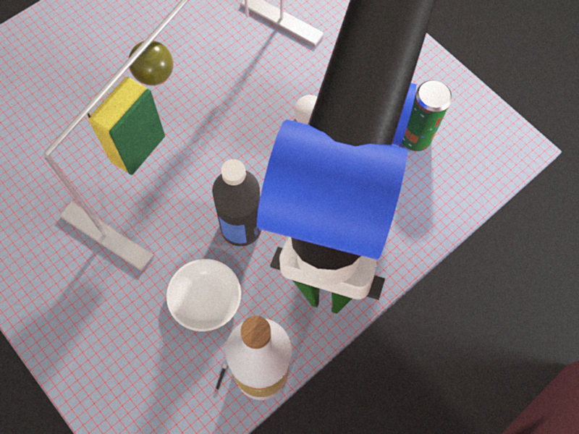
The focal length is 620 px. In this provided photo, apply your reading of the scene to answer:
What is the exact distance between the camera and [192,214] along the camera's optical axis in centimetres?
97.6

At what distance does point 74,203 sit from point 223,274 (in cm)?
26.1

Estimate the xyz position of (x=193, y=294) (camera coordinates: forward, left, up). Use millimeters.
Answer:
(925, 143, -116)

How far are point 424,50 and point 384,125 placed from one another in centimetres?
69.4

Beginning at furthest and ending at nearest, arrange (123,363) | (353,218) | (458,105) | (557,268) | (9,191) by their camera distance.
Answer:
(557,268) → (458,105) → (9,191) → (123,363) → (353,218)

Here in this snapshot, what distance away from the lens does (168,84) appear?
41.83 inches

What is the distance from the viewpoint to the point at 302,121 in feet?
3.31

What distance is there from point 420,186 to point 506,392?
73.9cm

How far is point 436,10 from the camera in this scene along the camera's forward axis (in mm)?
1900

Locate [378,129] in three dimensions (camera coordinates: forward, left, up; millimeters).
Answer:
(463, -66, 65)

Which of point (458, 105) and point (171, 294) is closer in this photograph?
point (171, 294)

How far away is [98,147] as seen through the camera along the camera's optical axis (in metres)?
1.01

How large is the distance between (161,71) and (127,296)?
34.4 cm

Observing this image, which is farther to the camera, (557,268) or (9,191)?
(557,268)

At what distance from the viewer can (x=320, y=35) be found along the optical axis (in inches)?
43.05

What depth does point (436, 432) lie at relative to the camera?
4.751 ft

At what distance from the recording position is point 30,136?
102.0cm
